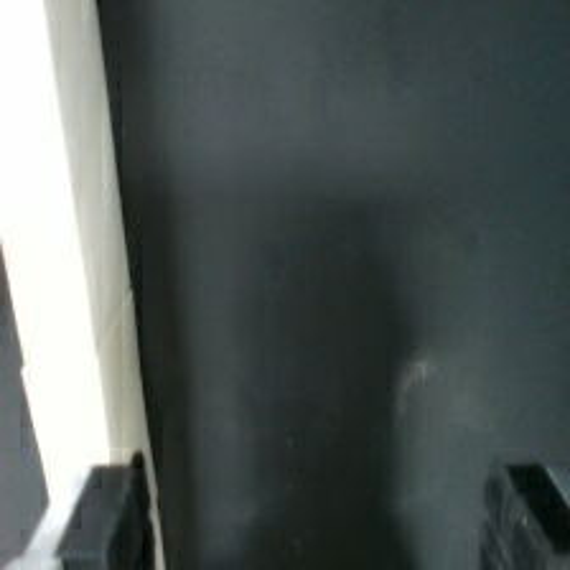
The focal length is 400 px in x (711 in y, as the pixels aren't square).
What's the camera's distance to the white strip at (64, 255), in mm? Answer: 112 mm.
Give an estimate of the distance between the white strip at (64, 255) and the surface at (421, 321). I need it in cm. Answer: 11.7 cm.
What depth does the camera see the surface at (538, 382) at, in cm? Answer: 15.3 cm.
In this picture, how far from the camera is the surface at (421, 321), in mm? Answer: 147 mm.
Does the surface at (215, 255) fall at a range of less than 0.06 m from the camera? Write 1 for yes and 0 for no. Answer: 0
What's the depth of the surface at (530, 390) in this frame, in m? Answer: 0.154 m.
